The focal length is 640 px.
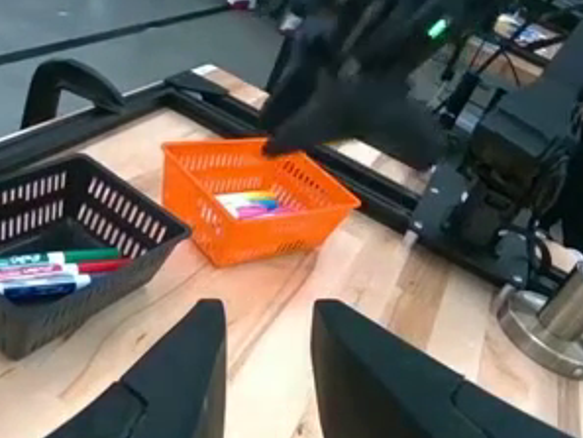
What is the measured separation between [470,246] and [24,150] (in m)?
0.440

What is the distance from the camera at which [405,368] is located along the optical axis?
0.264 feet

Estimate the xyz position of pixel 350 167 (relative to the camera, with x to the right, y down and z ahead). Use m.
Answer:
(0.064, -0.058, 0.734)

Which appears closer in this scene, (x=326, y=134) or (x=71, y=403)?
(x=71, y=403)

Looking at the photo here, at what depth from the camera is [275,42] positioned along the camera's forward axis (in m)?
4.193

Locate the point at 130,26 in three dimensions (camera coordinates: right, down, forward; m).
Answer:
(-0.899, -1.073, 3.464)

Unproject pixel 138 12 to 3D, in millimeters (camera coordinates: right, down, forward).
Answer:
(-911, -1224, 3694)

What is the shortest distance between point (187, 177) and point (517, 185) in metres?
0.312

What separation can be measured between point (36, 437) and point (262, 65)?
139.92 inches

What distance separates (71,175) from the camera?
1.519ft

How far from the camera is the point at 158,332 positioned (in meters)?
0.423

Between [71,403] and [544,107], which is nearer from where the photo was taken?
[71,403]

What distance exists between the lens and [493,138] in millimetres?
607

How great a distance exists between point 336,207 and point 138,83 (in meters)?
2.523

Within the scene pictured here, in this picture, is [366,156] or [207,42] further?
[207,42]

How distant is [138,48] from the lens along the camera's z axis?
10.660 feet

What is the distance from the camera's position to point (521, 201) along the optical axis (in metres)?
0.628

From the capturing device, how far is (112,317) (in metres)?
0.418

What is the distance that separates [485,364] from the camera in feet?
1.798

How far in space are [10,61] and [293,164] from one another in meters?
2.381

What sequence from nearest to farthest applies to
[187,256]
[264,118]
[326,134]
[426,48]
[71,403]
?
[71,403] < [426,48] < [326,134] < [264,118] < [187,256]

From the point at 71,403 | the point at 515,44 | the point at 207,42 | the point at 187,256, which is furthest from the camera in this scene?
the point at 207,42

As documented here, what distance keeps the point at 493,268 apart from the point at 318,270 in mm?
192
